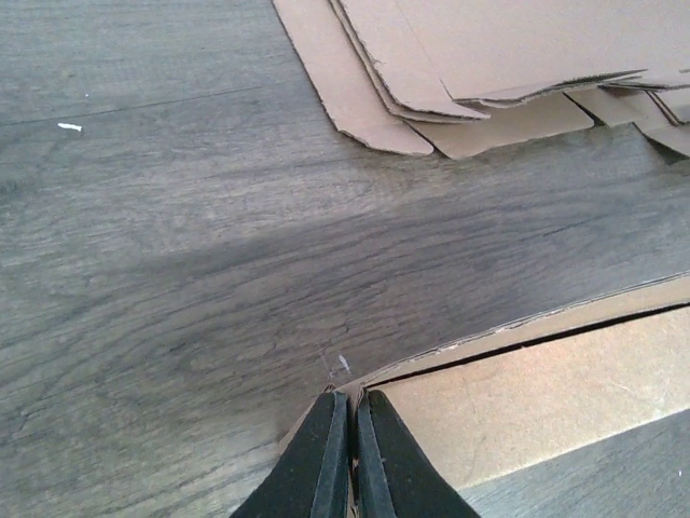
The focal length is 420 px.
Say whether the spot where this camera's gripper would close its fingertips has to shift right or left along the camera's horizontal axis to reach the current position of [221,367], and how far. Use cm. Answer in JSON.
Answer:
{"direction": "left", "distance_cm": 7.1}

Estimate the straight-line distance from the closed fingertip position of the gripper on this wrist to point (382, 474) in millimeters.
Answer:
37

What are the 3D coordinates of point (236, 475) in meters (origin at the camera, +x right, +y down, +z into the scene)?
(-0.057, 0.108, 0.213)

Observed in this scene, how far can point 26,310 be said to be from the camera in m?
0.223

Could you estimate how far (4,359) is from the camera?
0.211 meters

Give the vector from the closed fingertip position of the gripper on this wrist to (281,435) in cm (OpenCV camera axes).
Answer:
(-3.7, 5.8, 13.1)

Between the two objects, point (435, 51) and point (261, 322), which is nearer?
point (261, 322)

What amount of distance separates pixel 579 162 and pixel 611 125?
0.174 ft

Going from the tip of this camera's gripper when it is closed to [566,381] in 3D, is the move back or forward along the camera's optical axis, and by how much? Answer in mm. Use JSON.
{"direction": "forward", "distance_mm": 22}

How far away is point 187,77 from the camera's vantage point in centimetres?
31.3

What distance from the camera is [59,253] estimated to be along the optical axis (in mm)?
239

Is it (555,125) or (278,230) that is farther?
(555,125)

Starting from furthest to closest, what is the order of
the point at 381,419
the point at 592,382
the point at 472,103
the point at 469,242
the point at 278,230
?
the point at 472,103 > the point at 469,242 > the point at 278,230 > the point at 592,382 > the point at 381,419

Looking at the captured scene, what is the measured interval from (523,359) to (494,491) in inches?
6.42

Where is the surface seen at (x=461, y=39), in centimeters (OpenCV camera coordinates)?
(10.7, -21.1, 39.6)

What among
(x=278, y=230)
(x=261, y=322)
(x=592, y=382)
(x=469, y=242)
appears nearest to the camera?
(x=592, y=382)

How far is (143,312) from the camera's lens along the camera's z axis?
236 mm

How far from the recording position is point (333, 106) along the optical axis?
32.8 centimetres

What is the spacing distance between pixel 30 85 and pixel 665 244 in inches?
19.57

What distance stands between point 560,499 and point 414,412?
0.668 ft

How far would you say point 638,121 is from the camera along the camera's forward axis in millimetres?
413

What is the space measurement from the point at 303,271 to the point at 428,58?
0.773ft

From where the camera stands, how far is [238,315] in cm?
24.8

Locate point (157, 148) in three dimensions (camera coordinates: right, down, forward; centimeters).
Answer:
(-12.9, -7.7, 28.2)

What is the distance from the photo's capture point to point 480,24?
16.26 inches

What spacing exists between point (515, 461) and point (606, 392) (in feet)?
0.117

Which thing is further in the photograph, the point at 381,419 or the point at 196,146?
the point at 196,146
